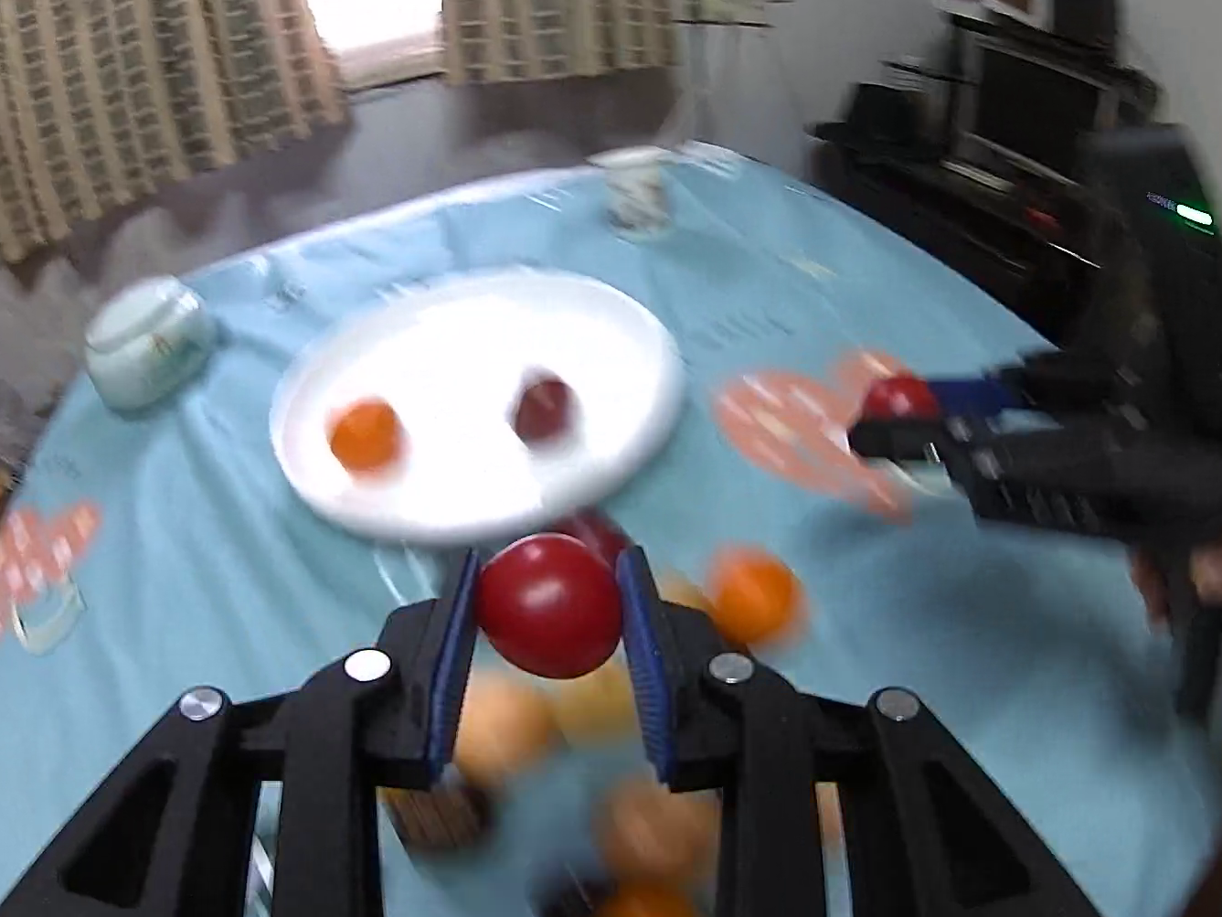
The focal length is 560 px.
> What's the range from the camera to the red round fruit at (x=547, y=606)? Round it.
10 cm
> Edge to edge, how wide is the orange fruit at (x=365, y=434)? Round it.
4 cm
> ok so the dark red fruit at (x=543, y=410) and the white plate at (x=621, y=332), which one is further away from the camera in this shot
the white plate
